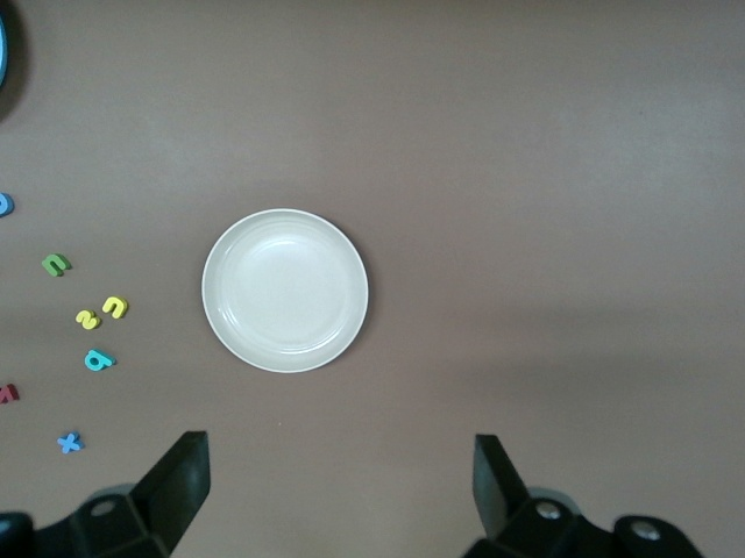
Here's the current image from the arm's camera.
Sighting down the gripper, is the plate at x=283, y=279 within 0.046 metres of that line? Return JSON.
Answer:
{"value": false}
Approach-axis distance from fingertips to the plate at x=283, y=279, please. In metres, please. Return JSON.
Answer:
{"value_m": 0.395}
